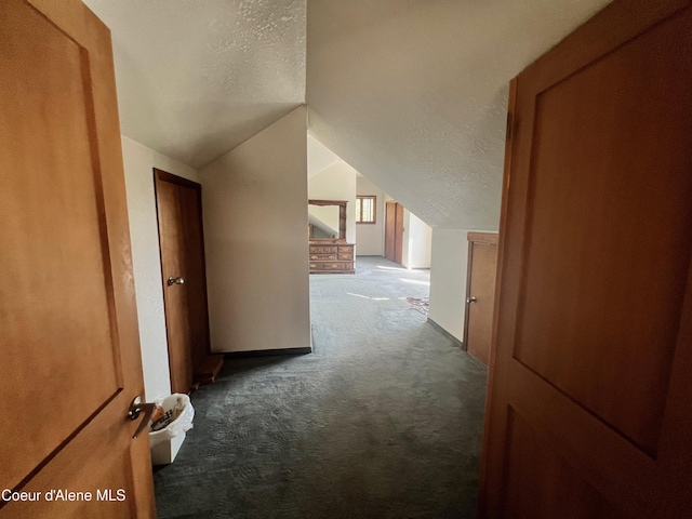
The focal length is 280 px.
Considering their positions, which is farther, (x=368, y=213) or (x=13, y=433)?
(x=368, y=213)

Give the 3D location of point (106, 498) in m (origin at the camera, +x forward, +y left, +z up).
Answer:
(0.73, 0.61, -0.61)

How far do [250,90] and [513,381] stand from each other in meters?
2.05

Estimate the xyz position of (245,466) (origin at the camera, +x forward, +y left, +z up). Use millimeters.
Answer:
(1597, 563, -1165)

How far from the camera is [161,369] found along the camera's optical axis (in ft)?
6.01

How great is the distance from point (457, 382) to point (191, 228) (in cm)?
267

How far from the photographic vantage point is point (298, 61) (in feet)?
5.55

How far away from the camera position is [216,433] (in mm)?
1852

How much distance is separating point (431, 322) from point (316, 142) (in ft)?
11.8

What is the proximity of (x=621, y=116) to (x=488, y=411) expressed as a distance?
3.64 ft

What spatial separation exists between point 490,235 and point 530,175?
183 centimetres

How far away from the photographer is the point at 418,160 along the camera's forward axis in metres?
2.21

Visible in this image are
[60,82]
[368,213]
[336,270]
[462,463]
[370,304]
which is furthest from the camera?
[368,213]

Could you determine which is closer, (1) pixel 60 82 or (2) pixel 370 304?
(1) pixel 60 82

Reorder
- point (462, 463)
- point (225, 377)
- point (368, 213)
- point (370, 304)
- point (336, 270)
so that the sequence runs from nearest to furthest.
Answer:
point (462, 463), point (225, 377), point (370, 304), point (336, 270), point (368, 213)

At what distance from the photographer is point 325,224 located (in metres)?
7.50

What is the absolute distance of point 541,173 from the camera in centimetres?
89

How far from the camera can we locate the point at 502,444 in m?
1.10

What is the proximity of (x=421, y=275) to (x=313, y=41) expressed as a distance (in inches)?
253

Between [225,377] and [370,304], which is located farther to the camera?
[370,304]

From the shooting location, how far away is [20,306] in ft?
1.69

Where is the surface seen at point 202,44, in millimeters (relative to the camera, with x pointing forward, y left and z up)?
(1124, 567, 850)

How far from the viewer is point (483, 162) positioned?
1.68 metres
